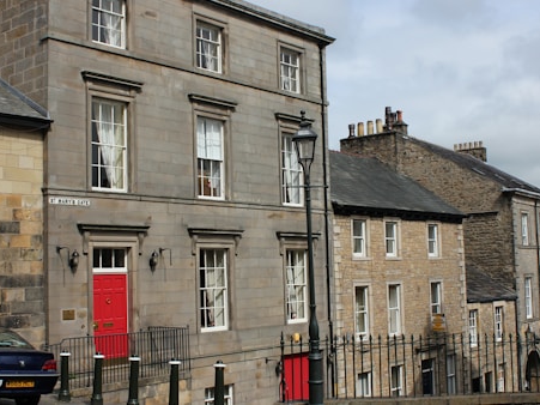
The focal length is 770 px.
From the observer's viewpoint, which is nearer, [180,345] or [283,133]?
[180,345]

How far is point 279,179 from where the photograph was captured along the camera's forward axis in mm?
21936

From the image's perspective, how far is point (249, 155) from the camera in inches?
826

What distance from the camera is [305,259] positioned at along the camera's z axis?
22.9 metres

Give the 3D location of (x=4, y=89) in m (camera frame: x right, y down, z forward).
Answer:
(-5.89, -2.51, 17.07)

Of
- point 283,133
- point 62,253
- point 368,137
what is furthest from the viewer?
point 368,137

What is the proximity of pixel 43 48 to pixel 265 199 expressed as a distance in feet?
24.5

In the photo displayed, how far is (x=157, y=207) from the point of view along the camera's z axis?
725 inches

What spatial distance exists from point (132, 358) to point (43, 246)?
4325 mm

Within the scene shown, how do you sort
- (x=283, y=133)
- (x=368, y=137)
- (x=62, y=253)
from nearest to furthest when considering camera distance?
(x=62, y=253)
(x=283, y=133)
(x=368, y=137)

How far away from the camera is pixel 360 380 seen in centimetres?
2484

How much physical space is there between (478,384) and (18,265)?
21.2 meters

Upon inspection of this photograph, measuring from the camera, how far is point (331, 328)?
2325cm

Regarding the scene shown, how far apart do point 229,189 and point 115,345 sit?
207 inches

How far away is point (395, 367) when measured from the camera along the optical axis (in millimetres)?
26486

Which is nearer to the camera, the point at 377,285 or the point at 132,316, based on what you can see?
the point at 132,316

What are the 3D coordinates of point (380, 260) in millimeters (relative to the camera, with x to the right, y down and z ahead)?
(3725, 1964, 25959)

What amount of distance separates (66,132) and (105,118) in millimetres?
1314

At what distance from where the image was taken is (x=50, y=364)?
40.3ft

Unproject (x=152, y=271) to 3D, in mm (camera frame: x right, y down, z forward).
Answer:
(-2760, 1620, 18098)

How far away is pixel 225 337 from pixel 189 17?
27.1 feet

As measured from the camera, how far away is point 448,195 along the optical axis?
1404 inches

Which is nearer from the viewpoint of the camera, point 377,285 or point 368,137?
point 377,285
